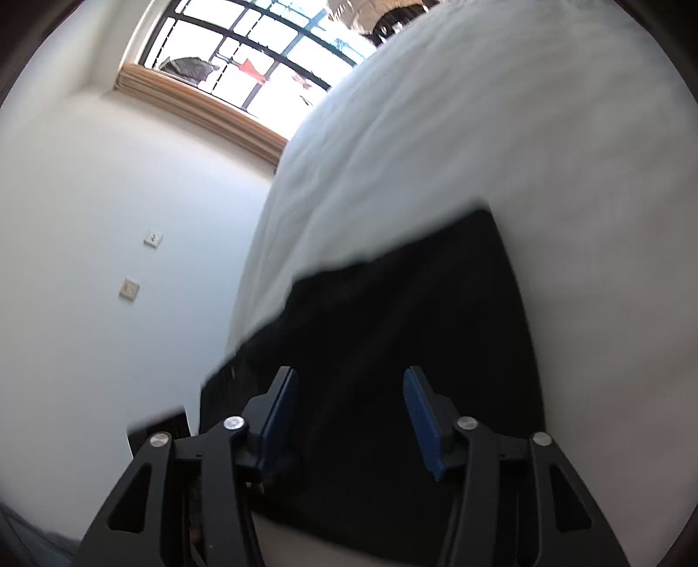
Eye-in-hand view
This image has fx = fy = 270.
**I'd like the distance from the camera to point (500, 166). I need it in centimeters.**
15.5 cm.

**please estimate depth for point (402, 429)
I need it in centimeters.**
14.2 cm.

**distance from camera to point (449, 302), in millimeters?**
149 mm.

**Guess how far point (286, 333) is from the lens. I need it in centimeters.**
22.2 cm.

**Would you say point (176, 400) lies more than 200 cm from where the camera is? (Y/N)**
N.

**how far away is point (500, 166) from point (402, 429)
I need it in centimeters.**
18.8 cm.

